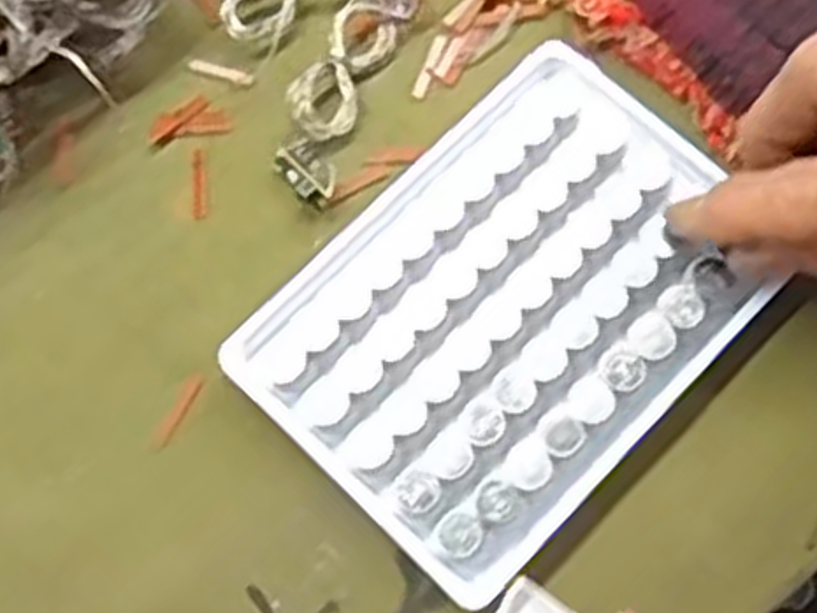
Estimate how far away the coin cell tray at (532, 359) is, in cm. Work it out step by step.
Opposite edges: (697, 146), (348, 495)
Physical size ~ 12.9 cm
Apparent size = sqrt((697 - 348)**2 + (495 - 146)**2) = 494 px
Focal length ~ 1240 px
Distance from the camera = focal length * physical size / apparent size = 1240 * 12.9 / 494 = 32.4 cm
